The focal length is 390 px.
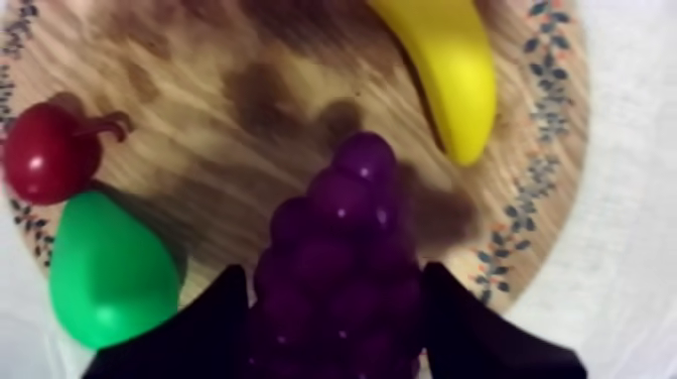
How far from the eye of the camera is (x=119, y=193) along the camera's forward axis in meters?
0.17

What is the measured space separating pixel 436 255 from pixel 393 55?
88mm

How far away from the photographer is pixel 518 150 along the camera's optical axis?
0.505ft

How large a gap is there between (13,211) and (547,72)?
281mm

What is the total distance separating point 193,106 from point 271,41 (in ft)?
0.14

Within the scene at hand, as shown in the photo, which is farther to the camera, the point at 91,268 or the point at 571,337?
the point at 571,337

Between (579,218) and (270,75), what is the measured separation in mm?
162

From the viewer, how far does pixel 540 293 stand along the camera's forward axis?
0.19m

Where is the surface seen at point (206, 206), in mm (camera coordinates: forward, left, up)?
(167, 64, -7)

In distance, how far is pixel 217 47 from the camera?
0.14 m

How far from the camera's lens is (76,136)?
5.33 inches

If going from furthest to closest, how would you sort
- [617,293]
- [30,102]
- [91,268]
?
[617,293]
[30,102]
[91,268]

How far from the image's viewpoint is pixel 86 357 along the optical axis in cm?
20.6

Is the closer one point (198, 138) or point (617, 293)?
point (198, 138)

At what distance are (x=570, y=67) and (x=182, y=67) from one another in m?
0.16

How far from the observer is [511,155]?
0.508ft

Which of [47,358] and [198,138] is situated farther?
[47,358]

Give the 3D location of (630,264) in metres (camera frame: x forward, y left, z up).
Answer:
(0.184, -0.165, -0.043)

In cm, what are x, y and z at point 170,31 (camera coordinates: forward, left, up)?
(14.1, 7.4, 6.6)

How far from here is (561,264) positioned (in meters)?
0.18

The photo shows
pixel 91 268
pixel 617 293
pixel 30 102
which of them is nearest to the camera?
pixel 91 268

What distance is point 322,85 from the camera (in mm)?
151

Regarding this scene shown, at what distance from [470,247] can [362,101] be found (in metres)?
0.08
